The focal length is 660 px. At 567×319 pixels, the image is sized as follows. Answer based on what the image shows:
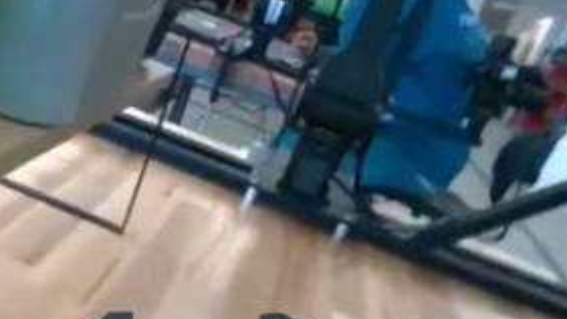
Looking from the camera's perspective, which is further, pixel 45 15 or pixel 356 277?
pixel 356 277

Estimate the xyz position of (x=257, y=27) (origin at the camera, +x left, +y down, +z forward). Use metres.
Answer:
(0.082, -0.364, 1.890)

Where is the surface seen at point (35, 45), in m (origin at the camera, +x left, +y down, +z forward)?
(0.099, -0.046, 0.255)

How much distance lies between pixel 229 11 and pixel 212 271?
4.794 ft

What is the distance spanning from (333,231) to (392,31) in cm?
22.4

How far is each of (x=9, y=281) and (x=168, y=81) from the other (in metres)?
0.190

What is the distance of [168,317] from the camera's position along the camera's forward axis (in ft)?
1.486

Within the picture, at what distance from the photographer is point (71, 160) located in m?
0.662

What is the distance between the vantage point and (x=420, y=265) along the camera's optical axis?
777 mm

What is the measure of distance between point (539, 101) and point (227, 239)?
4.131ft

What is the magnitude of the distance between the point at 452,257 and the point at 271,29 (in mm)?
1228

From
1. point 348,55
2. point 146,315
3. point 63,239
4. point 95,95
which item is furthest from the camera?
point 348,55

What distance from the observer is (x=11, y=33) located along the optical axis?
0.828ft

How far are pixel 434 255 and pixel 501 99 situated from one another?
110.5cm

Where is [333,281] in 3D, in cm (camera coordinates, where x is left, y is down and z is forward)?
(-4.6, 11.7, 63.4)

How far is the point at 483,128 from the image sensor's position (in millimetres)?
1990

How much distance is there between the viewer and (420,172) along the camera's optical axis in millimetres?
2198

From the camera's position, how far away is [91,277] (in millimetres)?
461

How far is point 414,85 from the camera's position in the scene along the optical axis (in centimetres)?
204.0

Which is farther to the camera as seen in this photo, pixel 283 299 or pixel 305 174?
pixel 305 174

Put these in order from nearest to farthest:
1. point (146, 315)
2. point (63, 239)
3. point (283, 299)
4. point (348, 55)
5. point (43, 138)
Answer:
point (43, 138) → point (146, 315) → point (63, 239) → point (283, 299) → point (348, 55)

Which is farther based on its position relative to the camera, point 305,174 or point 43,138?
point 305,174

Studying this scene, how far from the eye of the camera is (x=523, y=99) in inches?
67.43
